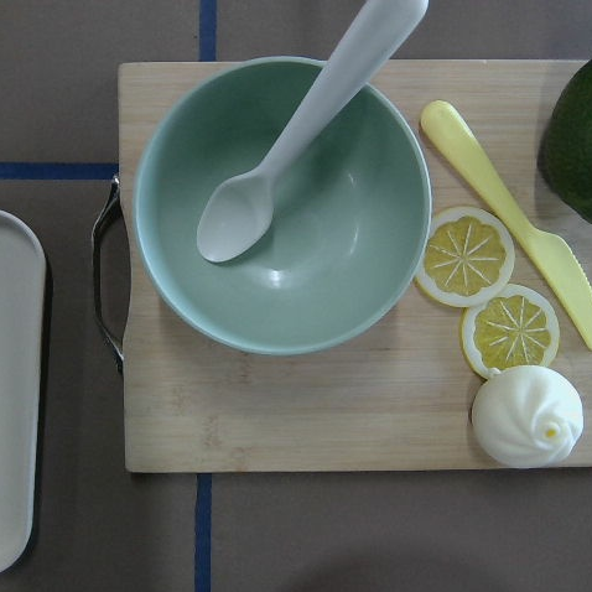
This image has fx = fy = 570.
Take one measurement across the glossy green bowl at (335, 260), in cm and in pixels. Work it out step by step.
Real size ~ 13.4 cm
Opposite edges: (147, 144), (413, 271)
Apparent size = sqrt((413 - 147)**2 + (271 - 144)**2) = 295 px
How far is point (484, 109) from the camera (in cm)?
33.1
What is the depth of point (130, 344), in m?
0.336
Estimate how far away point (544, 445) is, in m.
0.305
